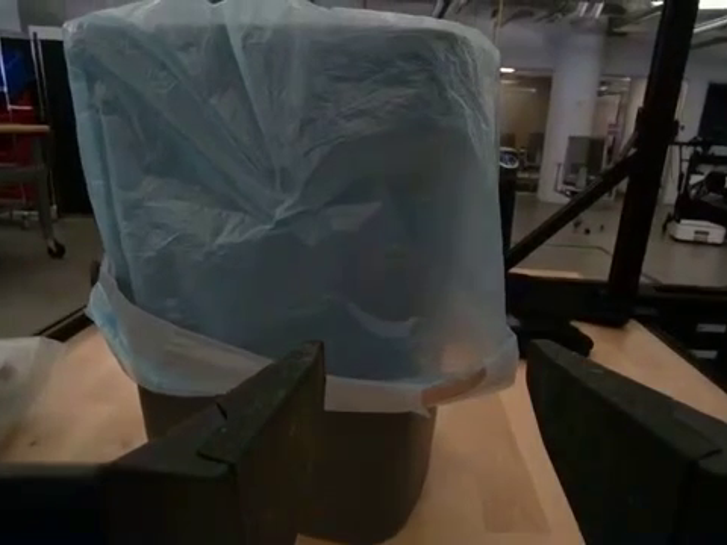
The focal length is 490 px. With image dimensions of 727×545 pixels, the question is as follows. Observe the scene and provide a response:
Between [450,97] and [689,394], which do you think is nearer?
[450,97]

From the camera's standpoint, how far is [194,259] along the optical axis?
0.780 ft

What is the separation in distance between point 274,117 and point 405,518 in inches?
9.91

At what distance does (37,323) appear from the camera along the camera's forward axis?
8.101ft

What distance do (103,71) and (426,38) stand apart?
5.99 inches

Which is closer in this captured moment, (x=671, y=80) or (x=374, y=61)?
(x=374, y=61)

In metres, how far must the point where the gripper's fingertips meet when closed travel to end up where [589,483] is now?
0.040

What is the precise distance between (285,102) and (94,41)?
10.3cm

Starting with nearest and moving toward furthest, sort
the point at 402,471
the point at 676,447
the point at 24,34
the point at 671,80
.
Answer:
the point at 676,447 < the point at 402,471 < the point at 671,80 < the point at 24,34

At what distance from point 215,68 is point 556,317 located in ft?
1.860

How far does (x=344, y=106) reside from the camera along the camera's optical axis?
0.206 m

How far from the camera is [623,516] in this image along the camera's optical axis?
0.232 feet

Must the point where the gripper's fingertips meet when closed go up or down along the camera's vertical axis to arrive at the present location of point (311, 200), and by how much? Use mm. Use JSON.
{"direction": "up", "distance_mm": 51}

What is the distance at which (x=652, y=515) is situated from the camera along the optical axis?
64mm

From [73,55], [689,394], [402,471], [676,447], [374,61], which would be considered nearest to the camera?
[676,447]

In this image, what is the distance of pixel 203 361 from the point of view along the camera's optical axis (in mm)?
250

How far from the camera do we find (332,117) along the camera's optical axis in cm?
20.7

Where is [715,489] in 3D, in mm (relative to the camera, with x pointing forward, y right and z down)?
(53, 40, 25)

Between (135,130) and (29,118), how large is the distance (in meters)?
4.766

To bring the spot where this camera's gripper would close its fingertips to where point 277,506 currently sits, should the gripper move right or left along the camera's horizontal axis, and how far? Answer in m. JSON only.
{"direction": "left", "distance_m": 0.029}

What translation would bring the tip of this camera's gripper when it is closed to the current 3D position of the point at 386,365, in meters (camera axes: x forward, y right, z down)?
(0.131, -0.004, 0.025)

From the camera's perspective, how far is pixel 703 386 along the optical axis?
48.4 cm

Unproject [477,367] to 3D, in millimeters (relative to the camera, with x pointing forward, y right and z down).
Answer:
(251, 60, 49)

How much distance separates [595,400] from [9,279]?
3.651 m

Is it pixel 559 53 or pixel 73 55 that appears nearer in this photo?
pixel 73 55

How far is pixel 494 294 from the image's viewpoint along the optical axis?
0.250 metres

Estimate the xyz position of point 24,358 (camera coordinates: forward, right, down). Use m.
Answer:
(0.415, -0.279, 0.071)
